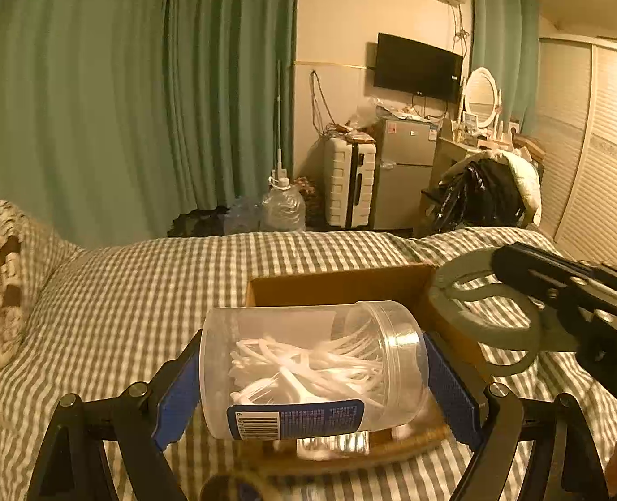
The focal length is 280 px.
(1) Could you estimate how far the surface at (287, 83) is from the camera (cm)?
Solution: 165.6 centimetres or so.
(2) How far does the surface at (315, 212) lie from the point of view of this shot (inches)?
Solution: About 72.5 inches from the camera.
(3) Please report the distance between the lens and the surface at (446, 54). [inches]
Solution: Looks like 58.0 inches.
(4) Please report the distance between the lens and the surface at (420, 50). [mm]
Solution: Its depth is about 1461 millimetres.
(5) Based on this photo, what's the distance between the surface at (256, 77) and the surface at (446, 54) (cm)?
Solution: Best guess: 141.3 centimetres.
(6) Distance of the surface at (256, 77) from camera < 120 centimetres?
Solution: no
